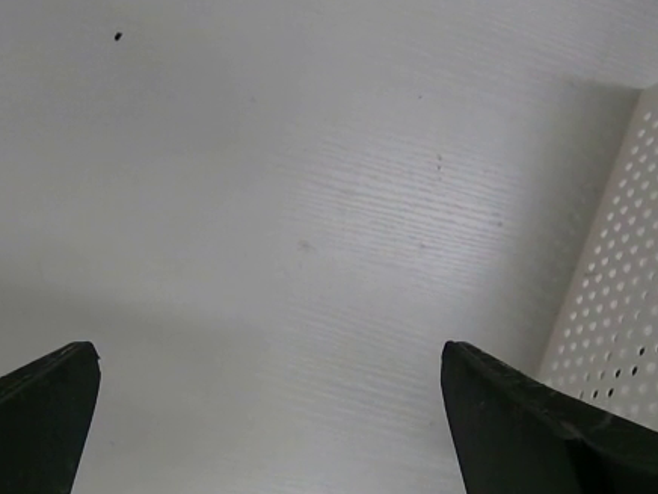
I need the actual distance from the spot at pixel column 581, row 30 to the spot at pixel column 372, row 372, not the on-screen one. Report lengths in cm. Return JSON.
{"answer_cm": 21.1}

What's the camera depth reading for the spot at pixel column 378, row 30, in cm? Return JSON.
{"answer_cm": 30.8}

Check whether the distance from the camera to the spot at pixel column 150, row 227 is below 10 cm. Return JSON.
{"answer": false}

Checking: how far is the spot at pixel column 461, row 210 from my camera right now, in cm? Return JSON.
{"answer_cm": 31.6}

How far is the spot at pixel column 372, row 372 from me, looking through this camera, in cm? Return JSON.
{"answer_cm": 30.7}

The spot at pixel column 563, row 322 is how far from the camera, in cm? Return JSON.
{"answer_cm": 31.7}

